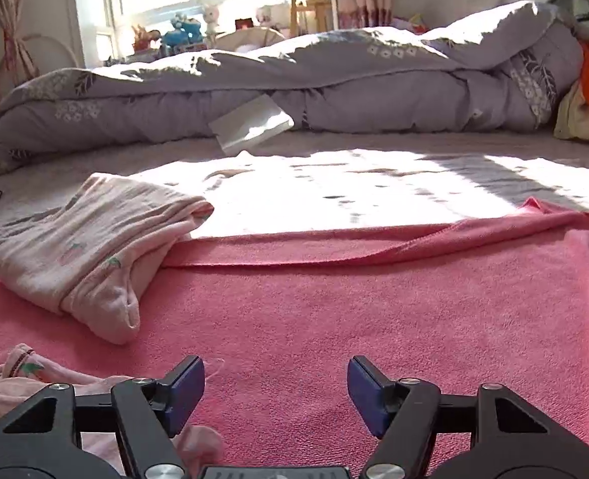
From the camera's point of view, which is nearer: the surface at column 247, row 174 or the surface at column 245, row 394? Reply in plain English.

Measured from the camera, the closer of the surface at column 247, row 174 and the surface at column 245, row 394 is the surface at column 245, row 394.

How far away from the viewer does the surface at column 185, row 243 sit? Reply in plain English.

From where the picture was taken, the surface at column 185, row 243 is about 13.3 inches away.

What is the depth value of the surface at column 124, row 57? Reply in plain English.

The range from the camera to the surface at column 124, row 57 is 98.3 inches.

